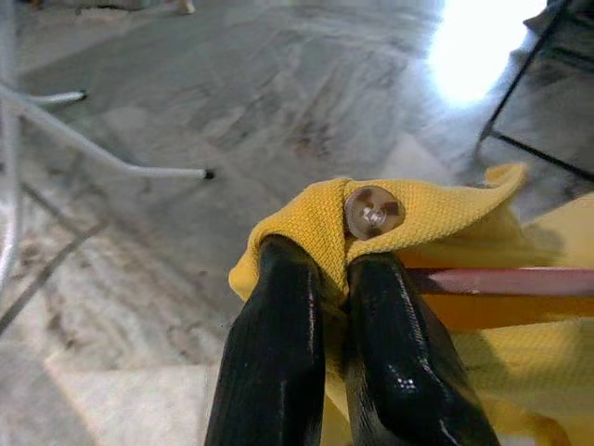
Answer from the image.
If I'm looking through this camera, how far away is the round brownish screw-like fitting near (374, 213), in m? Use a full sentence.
The z-distance from the camera to the round brownish screw-like fitting near (374, 213) is 0.085 m.
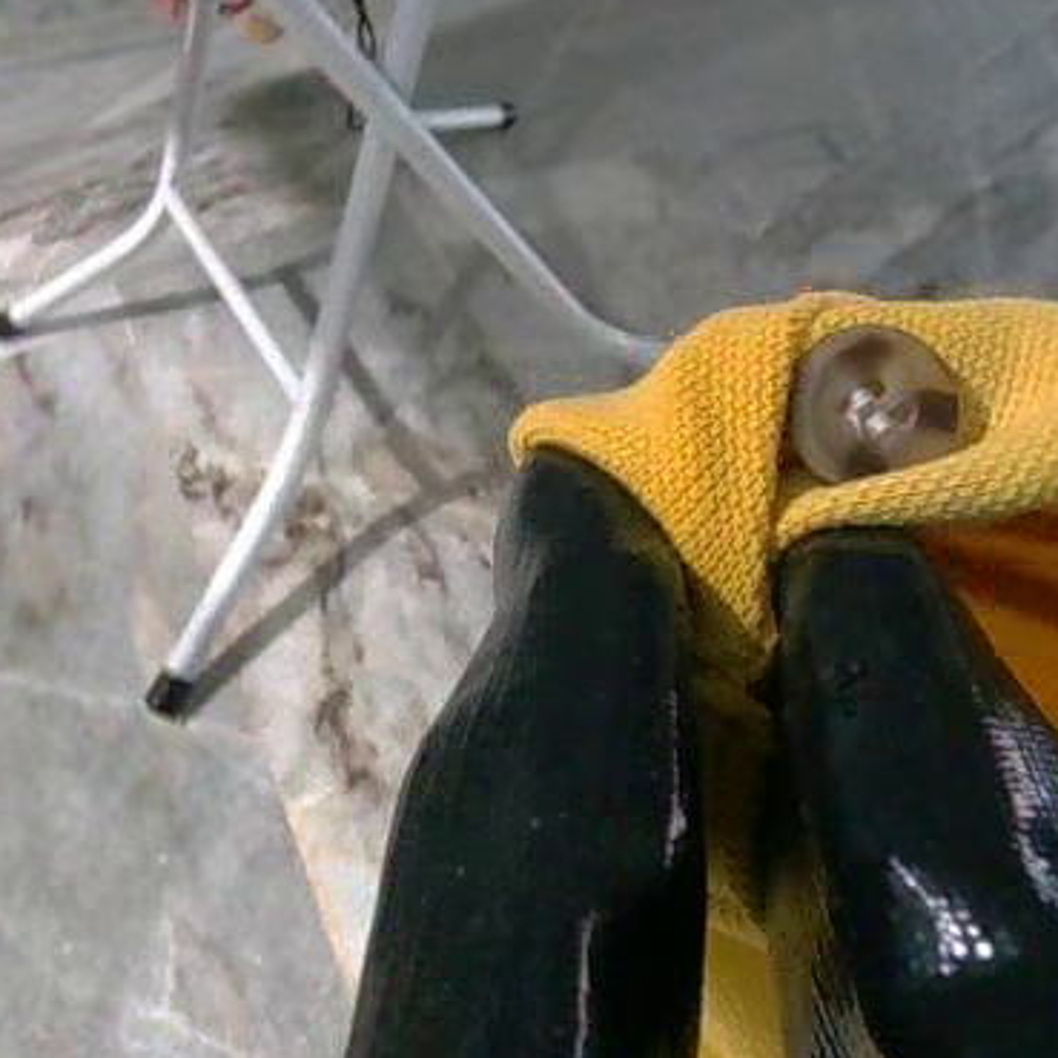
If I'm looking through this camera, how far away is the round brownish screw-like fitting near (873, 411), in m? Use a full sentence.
The z-distance from the camera to the round brownish screw-like fitting near (873, 411) is 0.083 m.
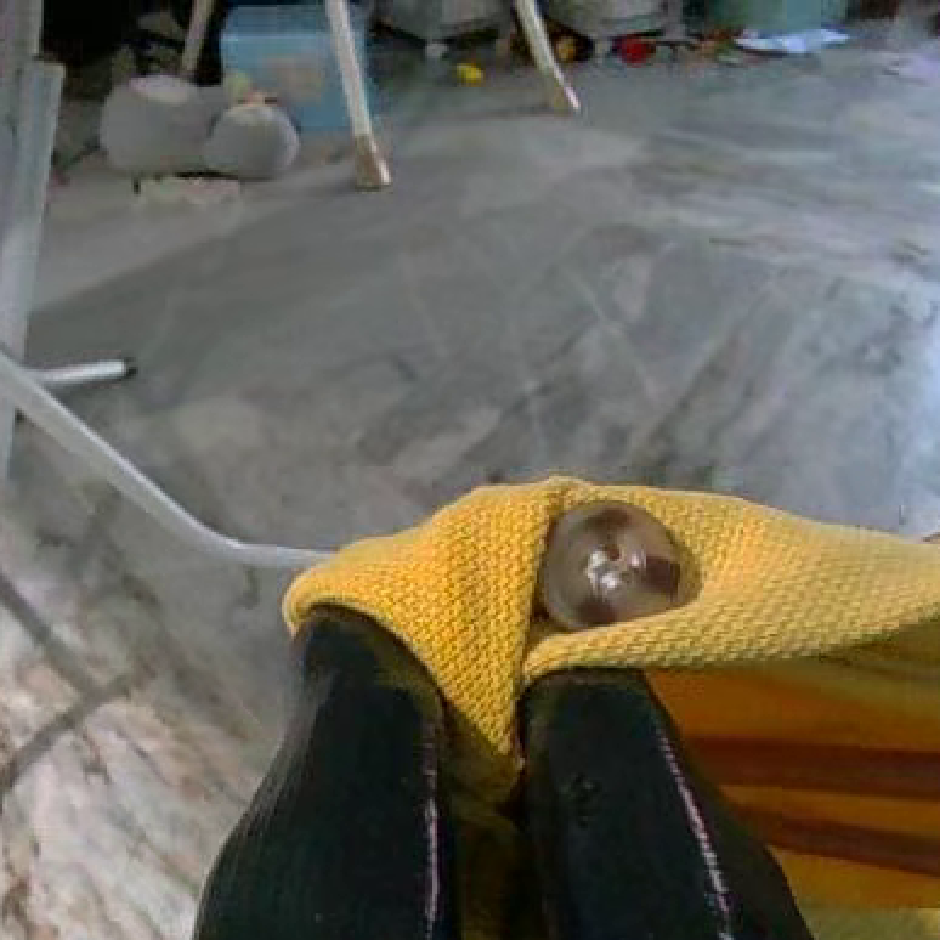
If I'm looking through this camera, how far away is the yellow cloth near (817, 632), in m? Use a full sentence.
The z-distance from the camera to the yellow cloth near (817, 632) is 0.082 m.
